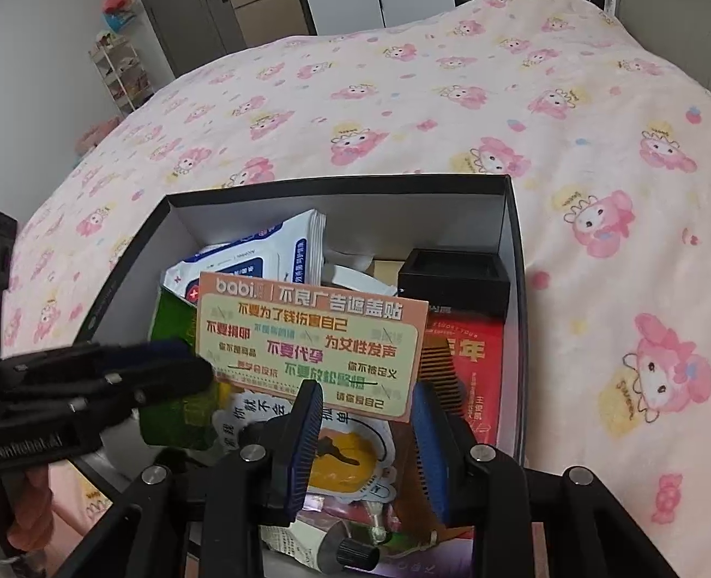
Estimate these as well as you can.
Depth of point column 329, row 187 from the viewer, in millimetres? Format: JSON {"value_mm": 231}
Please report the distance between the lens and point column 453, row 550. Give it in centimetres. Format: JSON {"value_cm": 13.0}
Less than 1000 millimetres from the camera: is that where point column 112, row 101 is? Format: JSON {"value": false}
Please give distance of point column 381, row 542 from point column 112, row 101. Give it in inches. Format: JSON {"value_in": 114.2}
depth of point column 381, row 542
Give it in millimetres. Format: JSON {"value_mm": 139}
